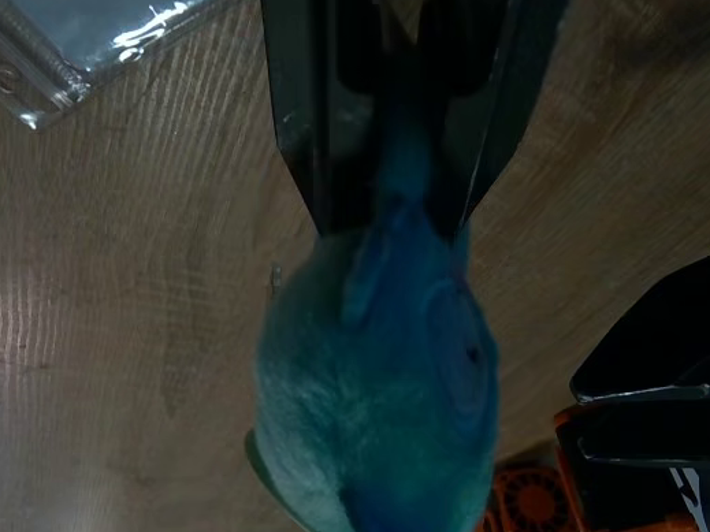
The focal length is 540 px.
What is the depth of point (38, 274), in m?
0.202
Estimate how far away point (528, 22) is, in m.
0.062
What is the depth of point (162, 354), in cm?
24.9
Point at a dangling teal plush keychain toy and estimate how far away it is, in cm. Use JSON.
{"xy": [372, 438], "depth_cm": 7.1}
